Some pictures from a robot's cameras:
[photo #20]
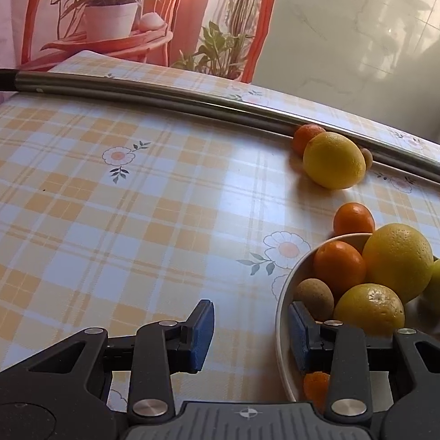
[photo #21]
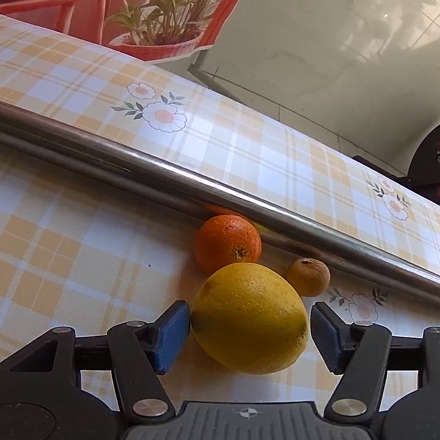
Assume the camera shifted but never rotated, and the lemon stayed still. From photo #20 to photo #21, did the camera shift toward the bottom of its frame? No
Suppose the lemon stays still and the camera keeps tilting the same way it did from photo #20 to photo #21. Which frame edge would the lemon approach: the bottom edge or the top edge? The bottom edge
